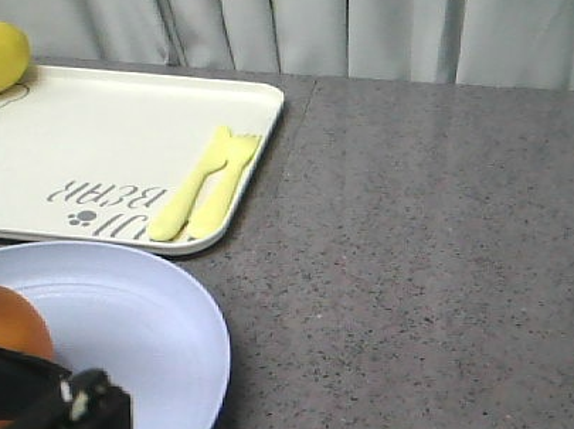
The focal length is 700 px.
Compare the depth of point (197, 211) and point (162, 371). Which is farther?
point (197, 211)

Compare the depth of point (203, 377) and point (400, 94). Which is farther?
point (400, 94)

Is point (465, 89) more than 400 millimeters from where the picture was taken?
yep

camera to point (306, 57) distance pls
~726 millimeters

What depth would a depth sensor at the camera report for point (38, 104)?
~677 millimeters

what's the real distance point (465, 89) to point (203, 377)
~450 millimeters

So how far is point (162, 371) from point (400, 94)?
~407 millimeters

